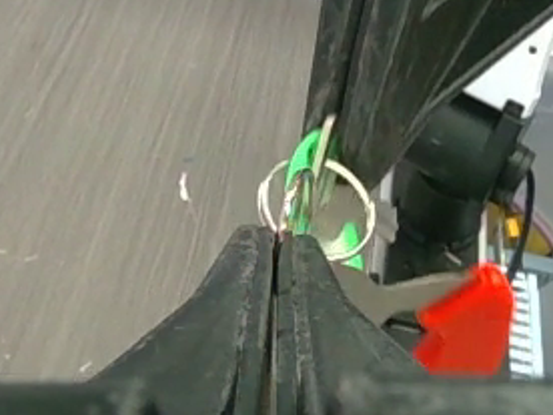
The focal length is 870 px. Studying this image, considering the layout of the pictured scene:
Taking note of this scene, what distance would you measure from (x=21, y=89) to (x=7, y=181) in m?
0.10

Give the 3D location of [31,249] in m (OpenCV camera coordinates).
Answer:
(-0.175, 0.029, 0.623)

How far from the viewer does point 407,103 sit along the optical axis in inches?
7.09

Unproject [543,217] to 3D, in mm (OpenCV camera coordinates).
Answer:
(219, 7, 710)

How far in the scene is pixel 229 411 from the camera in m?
0.07

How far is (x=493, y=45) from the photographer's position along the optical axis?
197 millimetres

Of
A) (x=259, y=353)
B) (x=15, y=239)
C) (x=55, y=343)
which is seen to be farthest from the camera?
(x=15, y=239)

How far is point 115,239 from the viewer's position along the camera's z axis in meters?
0.64

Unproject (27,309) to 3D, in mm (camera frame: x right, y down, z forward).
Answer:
(-168, 68, 591)

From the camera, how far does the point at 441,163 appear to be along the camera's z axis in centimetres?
58.6

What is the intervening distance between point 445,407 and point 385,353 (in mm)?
57

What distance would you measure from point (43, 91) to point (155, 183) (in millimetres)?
138

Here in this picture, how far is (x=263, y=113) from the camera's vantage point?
2.450 ft

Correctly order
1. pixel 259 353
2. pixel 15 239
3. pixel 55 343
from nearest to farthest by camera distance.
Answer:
1. pixel 259 353
2. pixel 55 343
3. pixel 15 239

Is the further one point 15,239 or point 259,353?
point 15,239

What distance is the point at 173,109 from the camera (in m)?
0.73

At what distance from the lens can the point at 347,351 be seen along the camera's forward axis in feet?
0.30

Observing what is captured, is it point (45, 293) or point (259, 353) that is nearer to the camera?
point (259, 353)

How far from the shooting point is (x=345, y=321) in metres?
0.10

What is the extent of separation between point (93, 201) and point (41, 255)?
60 millimetres

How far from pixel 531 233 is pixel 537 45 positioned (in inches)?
7.97

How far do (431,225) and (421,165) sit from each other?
0.06 meters
